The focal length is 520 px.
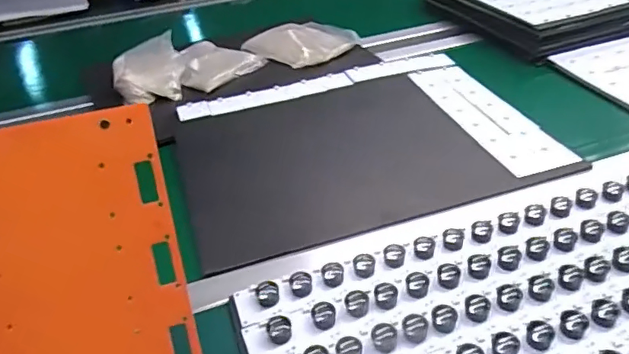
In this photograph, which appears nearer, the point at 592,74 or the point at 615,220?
the point at 615,220

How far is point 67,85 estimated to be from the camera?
1.449 metres

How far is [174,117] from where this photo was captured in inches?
31.94

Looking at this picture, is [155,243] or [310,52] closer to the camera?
[155,243]

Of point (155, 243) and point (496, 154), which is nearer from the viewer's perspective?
point (155, 243)

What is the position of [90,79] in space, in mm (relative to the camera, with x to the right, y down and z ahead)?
(-614, -266, 1434)

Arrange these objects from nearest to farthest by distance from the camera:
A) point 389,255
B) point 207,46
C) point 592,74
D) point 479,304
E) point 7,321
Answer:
point 7,321
point 479,304
point 389,255
point 592,74
point 207,46

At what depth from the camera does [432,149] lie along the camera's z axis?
28.97 inches

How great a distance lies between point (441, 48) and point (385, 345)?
655 mm

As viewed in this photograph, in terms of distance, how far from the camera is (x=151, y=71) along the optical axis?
0.849m

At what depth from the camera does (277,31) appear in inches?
39.47

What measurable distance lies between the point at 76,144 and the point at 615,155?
626 millimetres

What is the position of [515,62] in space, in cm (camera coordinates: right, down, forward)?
(34.5, -19.5, 89.6)

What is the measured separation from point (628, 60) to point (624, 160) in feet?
0.995

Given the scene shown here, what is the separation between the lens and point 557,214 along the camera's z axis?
58.0cm

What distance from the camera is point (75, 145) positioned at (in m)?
0.374

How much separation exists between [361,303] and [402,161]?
299 mm

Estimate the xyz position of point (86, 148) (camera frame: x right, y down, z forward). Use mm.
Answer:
(-163, -20, 374)

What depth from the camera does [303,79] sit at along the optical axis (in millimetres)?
878

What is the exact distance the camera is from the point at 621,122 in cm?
72.8

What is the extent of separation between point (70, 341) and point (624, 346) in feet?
1.448

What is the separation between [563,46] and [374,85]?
34.1 centimetres

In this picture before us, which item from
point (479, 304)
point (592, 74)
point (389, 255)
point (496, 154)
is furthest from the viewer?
point (592, 74)
